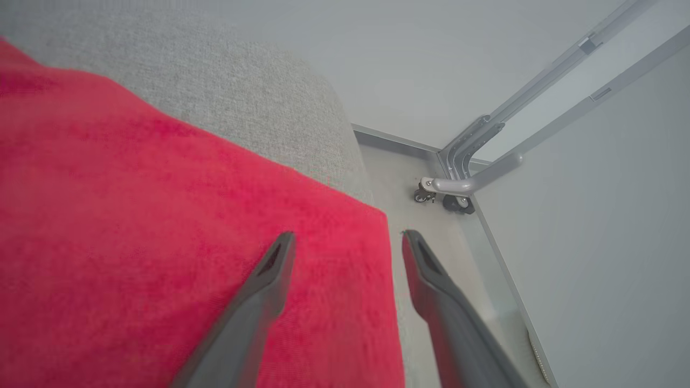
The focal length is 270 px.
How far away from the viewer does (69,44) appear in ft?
0.40

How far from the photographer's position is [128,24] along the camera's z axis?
5.73 inches

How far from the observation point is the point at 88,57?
0.412 ft

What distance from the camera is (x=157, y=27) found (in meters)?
0.16

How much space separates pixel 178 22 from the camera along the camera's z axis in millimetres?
168

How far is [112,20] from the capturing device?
0.465 feet

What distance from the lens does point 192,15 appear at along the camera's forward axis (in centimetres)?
17.6
